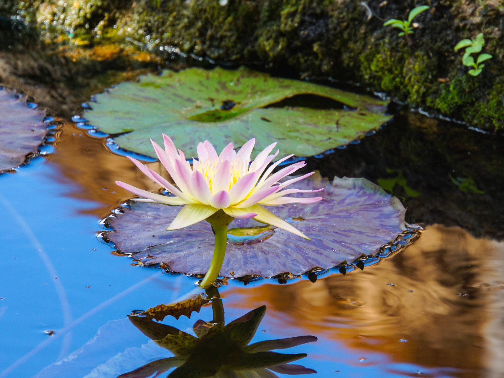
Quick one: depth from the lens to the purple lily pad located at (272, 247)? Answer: about 407 millimeters
